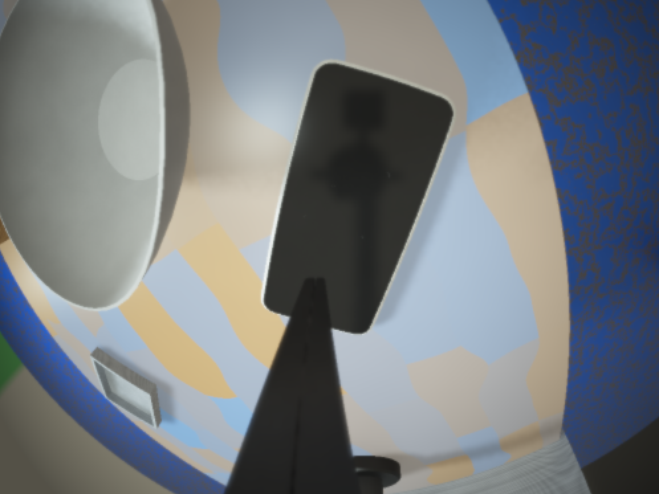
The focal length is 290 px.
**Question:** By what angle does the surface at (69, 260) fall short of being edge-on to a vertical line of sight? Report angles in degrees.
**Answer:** 24

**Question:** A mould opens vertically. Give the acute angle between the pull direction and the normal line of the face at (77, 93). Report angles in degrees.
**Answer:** 51

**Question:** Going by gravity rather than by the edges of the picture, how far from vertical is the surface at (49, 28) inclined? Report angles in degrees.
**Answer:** 28

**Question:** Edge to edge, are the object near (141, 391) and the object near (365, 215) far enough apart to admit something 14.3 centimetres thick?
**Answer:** Yes.

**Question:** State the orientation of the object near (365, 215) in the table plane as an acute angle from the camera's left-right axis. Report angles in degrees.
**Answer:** 75

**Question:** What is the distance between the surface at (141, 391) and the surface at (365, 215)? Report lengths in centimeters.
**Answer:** 30.7

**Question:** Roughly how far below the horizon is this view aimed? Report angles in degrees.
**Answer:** 63

